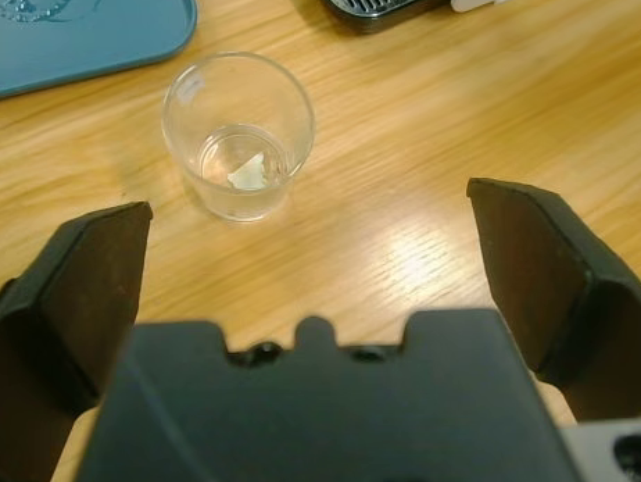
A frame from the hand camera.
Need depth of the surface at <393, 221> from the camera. Roughly 11.3 inches.
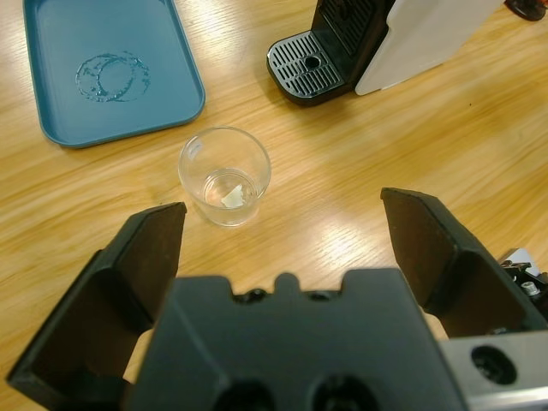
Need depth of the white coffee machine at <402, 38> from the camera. Roughly 10.0 inches.
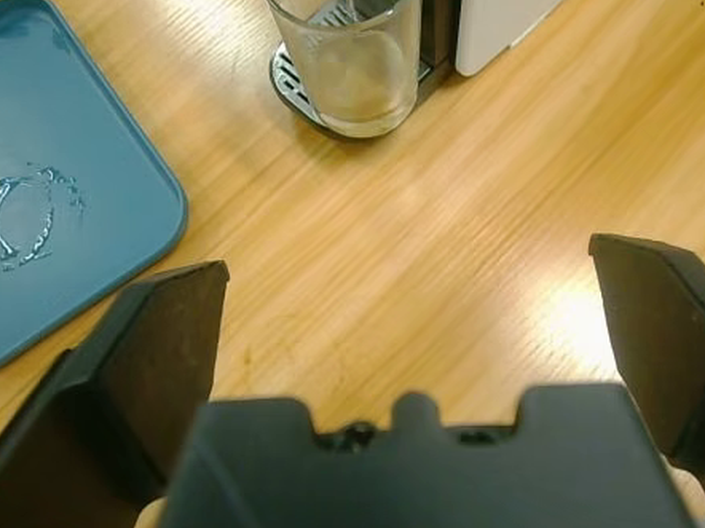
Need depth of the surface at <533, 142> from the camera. Roughly 11.6 inches.
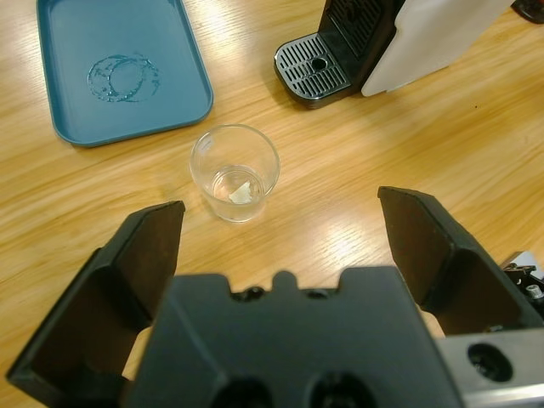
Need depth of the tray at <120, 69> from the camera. Roughly 11.5 inches.
